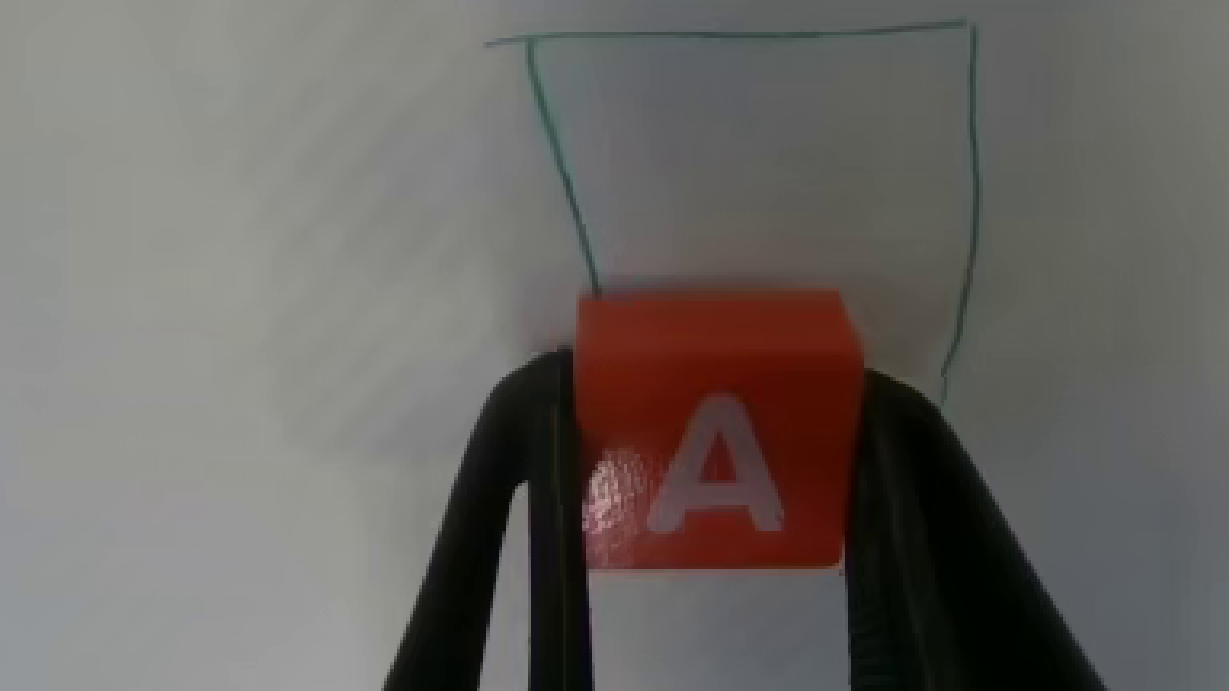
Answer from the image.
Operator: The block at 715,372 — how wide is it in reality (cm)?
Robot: approximately 2.8 centimeters
